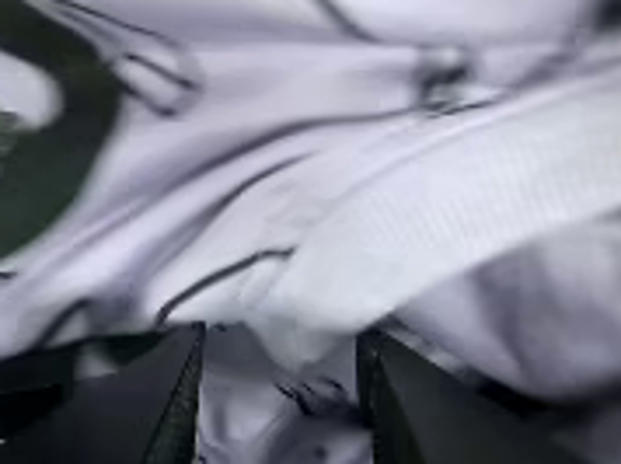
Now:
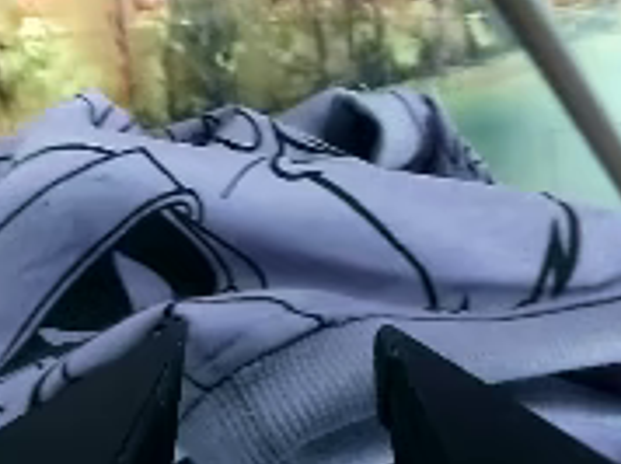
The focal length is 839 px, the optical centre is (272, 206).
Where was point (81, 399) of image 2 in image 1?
on the gripper
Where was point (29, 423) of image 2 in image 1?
on the gripper
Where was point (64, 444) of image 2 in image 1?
on the gripper
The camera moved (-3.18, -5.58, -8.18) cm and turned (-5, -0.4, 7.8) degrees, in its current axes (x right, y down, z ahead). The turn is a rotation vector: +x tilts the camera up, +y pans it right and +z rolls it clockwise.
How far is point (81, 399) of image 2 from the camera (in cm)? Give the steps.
In image 1: it moves with the camera, so can't triangulate
Depth by eye ≈ 12.1 cm
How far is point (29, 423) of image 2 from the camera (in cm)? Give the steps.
In image 1: it moves with the camera, so can't triangulate
Depth by eye ≈ 11.1 cm
